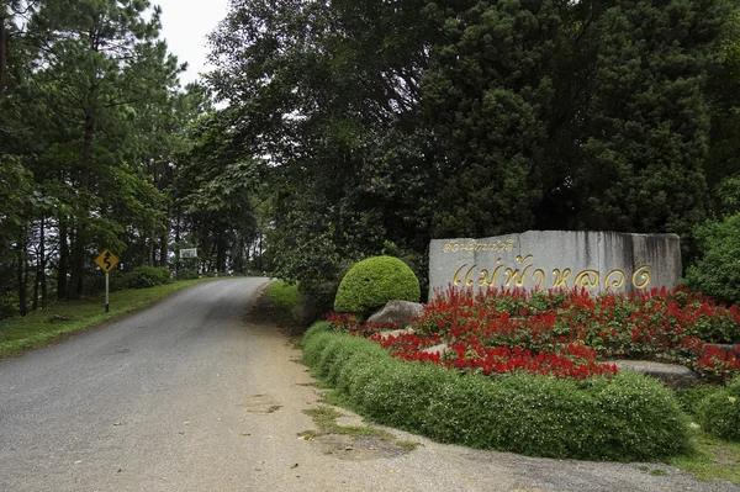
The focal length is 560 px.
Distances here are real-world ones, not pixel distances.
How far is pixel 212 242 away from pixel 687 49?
1830 inches

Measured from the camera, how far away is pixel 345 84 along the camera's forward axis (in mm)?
15281

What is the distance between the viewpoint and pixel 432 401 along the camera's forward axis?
19.6ft

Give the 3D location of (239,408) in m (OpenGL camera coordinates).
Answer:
(-1.65, -2.07, -7.07)

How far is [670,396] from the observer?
220 inches

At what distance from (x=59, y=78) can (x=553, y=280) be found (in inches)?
615

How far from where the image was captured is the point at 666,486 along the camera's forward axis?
4.55 meters

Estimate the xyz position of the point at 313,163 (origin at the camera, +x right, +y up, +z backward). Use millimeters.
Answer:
(-1653, 2434, -16406)

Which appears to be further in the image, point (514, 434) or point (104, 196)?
point (104, 196)

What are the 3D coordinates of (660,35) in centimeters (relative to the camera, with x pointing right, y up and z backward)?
(609, 442, -1168)

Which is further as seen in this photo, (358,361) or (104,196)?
(104,196)

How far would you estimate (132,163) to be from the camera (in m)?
23.3

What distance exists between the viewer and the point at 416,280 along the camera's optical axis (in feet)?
38.9

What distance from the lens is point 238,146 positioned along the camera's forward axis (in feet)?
58.1

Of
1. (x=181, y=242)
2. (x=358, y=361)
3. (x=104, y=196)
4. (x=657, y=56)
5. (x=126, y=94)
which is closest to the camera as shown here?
(x=358, y=361)

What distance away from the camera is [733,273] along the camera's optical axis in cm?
874

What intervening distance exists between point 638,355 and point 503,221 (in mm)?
5233

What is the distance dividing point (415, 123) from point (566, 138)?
169 inches

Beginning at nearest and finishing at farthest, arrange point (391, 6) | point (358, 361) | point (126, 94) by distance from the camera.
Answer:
point (358, 361)
point (391, 6)
point (126, 94)

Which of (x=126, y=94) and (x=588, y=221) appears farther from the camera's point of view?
(x=126, y=94)

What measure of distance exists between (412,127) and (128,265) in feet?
94.5

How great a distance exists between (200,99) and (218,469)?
670 inches

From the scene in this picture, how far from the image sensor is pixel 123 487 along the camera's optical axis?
4.33 metres
